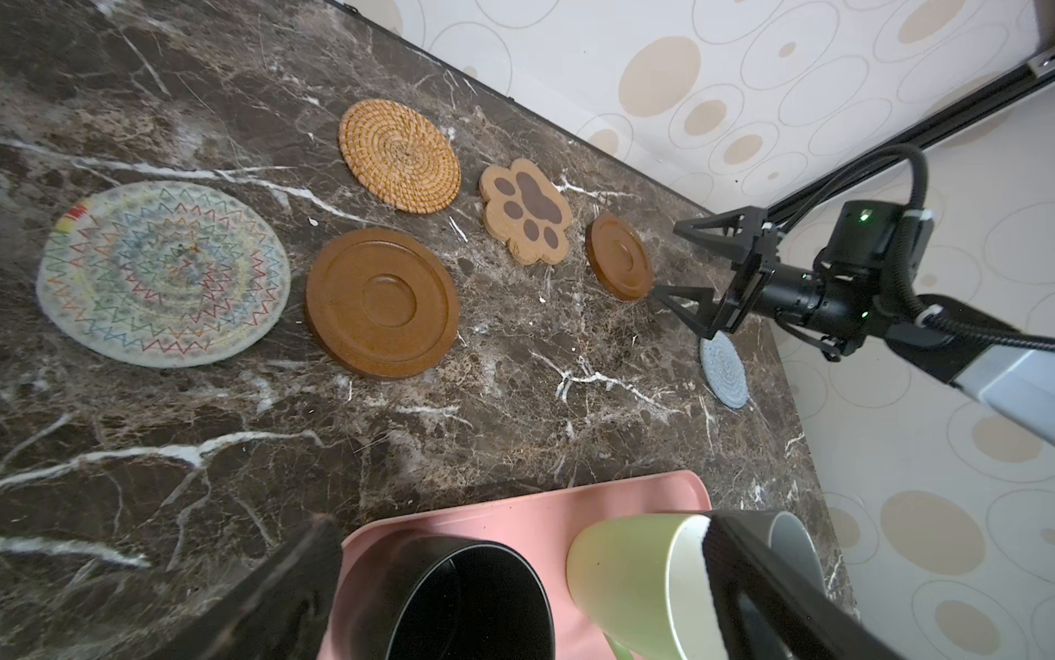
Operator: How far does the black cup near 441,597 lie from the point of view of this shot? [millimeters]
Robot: Looks like 234 mm.
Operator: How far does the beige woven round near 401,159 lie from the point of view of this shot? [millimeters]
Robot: Looks like 324 mm.
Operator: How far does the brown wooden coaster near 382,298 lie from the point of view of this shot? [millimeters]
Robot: Looks like 274 mm.
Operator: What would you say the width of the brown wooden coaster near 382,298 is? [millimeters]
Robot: I'd estimate 107 mm.
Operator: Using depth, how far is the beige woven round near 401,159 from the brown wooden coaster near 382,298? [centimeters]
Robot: Around 12.8 cm.
